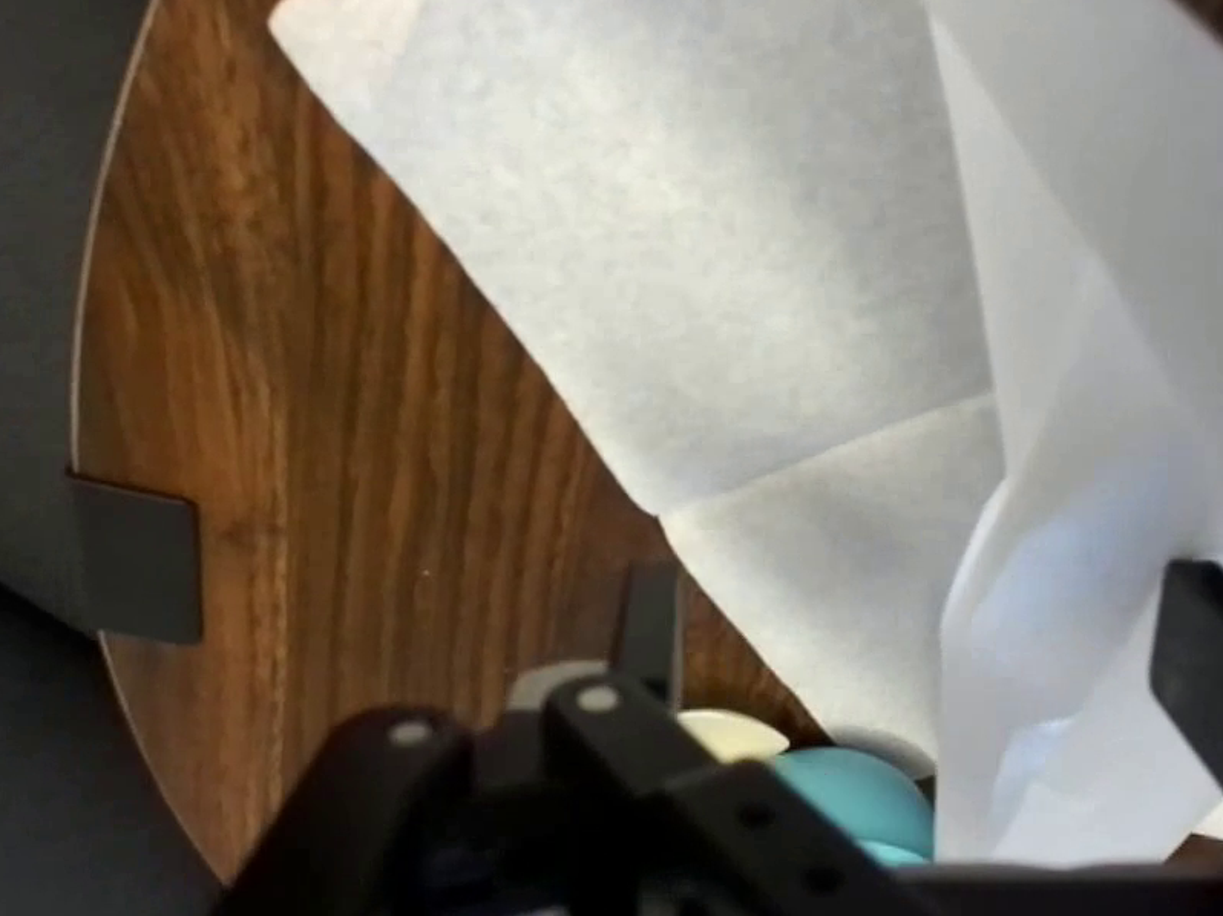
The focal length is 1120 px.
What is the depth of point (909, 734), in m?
0.291
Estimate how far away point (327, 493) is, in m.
0.243
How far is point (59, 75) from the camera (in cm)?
86.1
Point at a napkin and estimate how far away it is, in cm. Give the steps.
Pixel: (779, 233)
Edges: (639, 503), (1190, 14)
Size in pixels = sqrt((1190 - 639)^2 + (503 - 14)^2) = 737 px
Real size ≈ 13.5 cm
Depth = focal length * real size / size in pixels = 1120 * 13.5 / 737 = 20.5 cm
